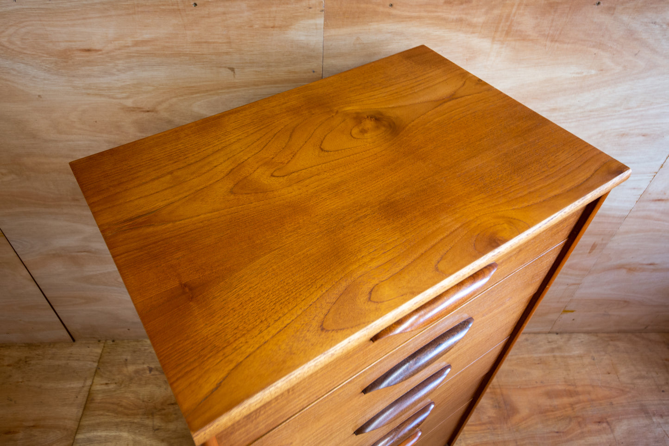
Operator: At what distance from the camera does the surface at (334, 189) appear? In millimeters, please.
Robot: Maybe 756 mm.
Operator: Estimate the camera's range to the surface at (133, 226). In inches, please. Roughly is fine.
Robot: 28 in from the camera.
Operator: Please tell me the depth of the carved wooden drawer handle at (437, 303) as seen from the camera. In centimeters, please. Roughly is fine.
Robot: It's roughly 71 cm from the lens.
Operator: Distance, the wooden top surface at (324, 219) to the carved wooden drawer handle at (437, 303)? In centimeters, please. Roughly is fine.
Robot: 18 cm or so.
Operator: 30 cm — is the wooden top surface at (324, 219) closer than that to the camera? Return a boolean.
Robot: false
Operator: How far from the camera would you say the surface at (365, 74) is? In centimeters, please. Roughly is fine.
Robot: 94 cm.
